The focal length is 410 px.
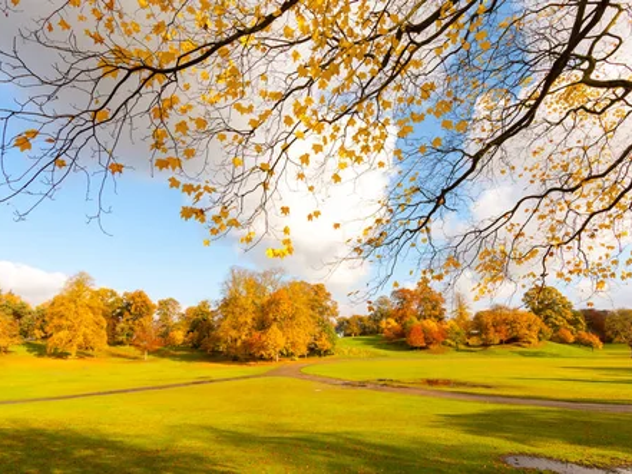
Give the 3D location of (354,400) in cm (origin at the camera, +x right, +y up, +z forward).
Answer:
(195, -797, 1965)

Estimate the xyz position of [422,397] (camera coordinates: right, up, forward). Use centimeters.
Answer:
(546, -819, 2020)

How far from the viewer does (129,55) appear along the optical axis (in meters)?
3.75

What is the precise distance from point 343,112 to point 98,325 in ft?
206

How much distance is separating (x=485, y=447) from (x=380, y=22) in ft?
32.6

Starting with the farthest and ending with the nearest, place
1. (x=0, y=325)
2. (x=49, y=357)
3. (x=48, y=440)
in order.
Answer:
(x=49, y=357), (x=0, y=325), (x=48, y=440)

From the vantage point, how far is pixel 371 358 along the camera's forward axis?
2379 inches

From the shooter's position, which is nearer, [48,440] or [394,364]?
[48,440]

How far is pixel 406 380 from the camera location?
29.3 metres

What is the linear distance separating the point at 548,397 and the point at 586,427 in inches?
333

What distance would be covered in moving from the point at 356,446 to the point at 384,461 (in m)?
1.63

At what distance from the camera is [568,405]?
55.8ft

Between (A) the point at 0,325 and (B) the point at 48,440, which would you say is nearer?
(B) the point at 48,440

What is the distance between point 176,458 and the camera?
9492 millimetres

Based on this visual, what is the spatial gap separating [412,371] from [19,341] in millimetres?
58633

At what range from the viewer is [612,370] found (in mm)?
34078

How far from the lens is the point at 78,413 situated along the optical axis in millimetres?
17426

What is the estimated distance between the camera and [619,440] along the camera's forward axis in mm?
10365

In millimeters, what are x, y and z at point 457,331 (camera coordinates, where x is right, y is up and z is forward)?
(26907, -17883, 74023)

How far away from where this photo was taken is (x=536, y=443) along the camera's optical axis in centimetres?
1020

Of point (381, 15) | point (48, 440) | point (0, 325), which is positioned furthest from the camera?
point (0, 325)

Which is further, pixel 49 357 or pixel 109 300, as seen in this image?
pixel 109 300

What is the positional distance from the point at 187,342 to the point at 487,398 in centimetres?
6322
